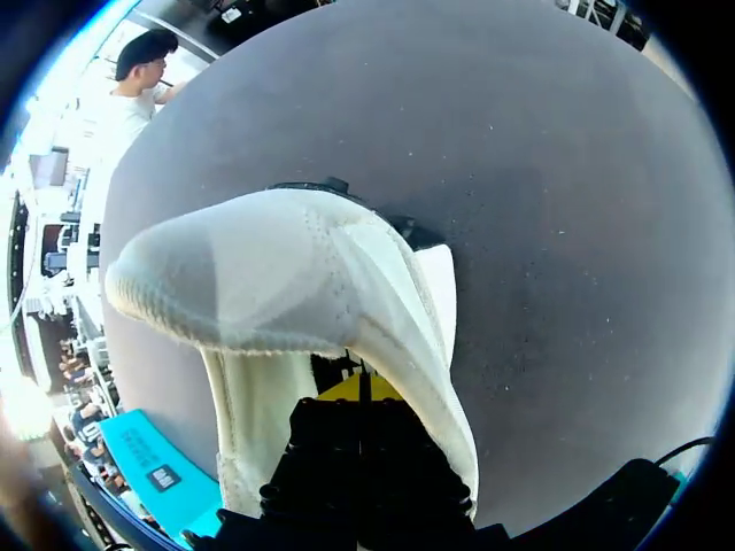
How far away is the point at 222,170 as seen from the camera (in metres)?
0.174

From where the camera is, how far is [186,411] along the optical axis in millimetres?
217

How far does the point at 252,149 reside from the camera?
0.534 ft

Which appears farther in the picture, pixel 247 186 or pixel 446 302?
pixel 247 186

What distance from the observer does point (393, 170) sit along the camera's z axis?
13.0cm

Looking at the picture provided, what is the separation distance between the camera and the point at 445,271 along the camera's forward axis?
11.2cm

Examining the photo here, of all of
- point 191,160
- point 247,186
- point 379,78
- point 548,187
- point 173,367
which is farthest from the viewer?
point 173,367

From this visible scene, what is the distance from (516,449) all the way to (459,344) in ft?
0.303

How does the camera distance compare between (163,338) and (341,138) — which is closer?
(341,138)

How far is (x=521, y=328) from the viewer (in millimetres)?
111

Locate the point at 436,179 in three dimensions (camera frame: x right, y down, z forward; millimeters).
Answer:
(39, -56, 123)

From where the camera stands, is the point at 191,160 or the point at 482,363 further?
the point at 191,160

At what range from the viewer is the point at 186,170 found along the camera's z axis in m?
0.196

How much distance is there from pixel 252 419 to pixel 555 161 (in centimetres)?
20.3

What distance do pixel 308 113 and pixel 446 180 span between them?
0.114m

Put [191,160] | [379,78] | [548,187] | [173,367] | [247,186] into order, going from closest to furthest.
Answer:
[548,187], [379,78], [247,186], [191,160], [173,367]

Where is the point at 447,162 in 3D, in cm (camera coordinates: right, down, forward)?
(4.6, -6.7, 12.0)

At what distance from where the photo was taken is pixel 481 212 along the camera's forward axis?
4.57 inches

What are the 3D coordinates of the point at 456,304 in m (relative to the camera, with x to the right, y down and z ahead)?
(0.048, 0.013, 0.122)

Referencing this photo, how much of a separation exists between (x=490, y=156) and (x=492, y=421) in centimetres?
15.7

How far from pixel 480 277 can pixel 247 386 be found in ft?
0.394

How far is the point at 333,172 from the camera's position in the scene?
14.1 centimetres

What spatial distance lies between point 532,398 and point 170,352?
0.355 metres
